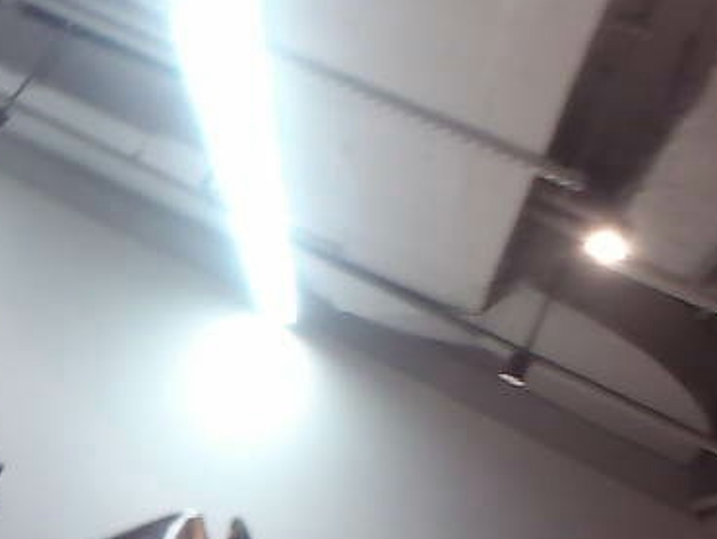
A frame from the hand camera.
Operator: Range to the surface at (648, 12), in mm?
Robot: 2937
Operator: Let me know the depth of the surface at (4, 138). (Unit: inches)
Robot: 224.5
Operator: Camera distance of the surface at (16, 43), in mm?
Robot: 4972
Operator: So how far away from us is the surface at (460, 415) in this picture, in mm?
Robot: 5215
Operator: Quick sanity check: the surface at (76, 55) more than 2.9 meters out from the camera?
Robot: Yep
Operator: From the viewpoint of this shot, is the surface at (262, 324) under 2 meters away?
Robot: Nope
